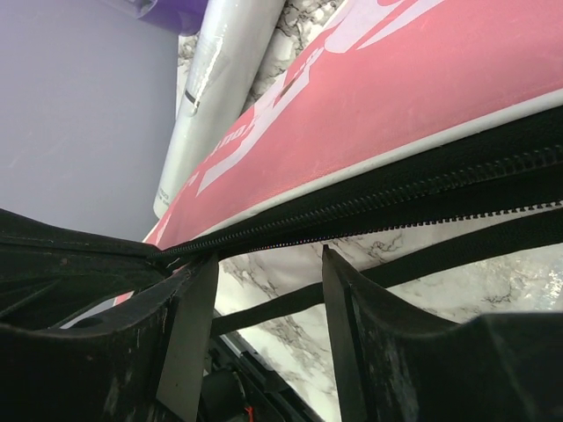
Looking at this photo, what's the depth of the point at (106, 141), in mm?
530
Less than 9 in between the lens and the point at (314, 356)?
no
